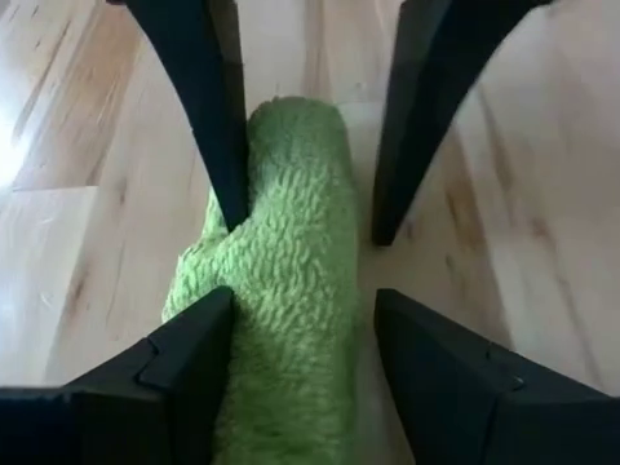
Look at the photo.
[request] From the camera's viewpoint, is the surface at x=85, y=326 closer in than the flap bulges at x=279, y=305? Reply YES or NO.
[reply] NO
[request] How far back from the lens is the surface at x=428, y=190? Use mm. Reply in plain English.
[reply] The estimated depth of the surface at x=428, y=190 from the camera is 137 mm.
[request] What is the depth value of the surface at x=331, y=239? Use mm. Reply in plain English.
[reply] In this image, the depth of the surface at x=331, y=239 is roughly 103 mm.
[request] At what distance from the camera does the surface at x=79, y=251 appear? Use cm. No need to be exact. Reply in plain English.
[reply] Looking through the camera, the surface at x=79, y=251 is about 13 cm away.
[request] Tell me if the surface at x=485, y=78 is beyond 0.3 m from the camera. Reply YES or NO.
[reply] NO
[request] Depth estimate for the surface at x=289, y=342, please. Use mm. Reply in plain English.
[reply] The surface at x=289, y=342 appears at a camera distance of 93 mm.
